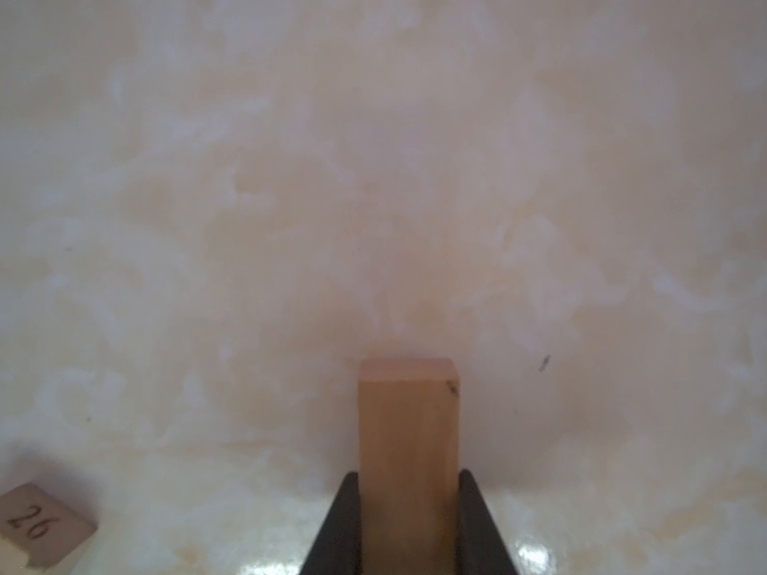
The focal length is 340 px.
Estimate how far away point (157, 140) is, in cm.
9.6
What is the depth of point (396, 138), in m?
0.10
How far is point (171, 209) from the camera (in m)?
0.10
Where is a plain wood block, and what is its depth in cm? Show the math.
Position in the image: (408, 389)
Edge pixels: (359, 470), (458, 470)
Size in pixels = 458 - 359 = 99 px
Real size ≈ 2.4 cm
Distance from the camera = focal length * real size / size in pixels = 340 * 2.4 / 99 = 8.2 cm
